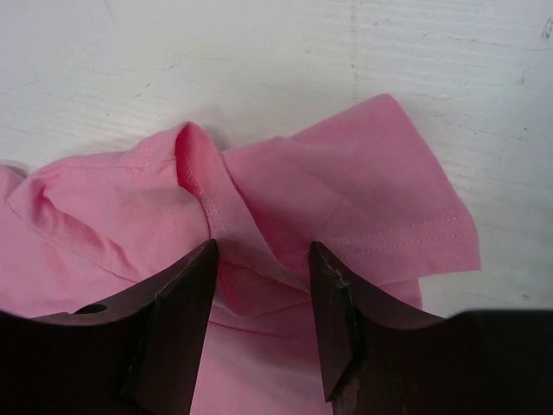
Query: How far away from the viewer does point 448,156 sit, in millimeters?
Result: 136 mm
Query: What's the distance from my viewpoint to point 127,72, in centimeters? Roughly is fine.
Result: 16 cm
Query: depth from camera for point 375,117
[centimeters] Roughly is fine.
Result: 14 cm
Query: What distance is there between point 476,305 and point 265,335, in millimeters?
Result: 92 mm
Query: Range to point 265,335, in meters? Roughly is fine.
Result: 0.16 m
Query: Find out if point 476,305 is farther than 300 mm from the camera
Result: No
